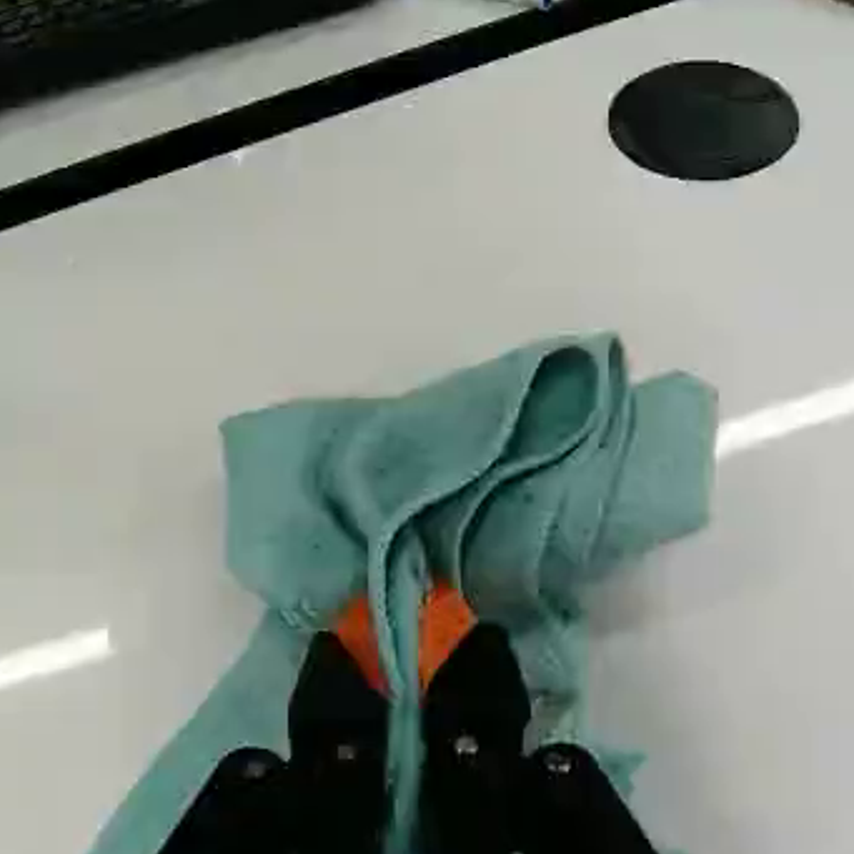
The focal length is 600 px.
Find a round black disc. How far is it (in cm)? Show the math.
Pixel: (692, 118)
Edge pixels: (609, 121), (797, 121)
Apparent size = 797 - 609 = 188 px
True size ≈ 9.0 cm
Distance = focal length · true size / apparent size = 600 · 9.0 / 188 = 28.7 cm
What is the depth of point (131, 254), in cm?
31.1
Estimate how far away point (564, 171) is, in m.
0.297
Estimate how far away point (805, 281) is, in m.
0.254
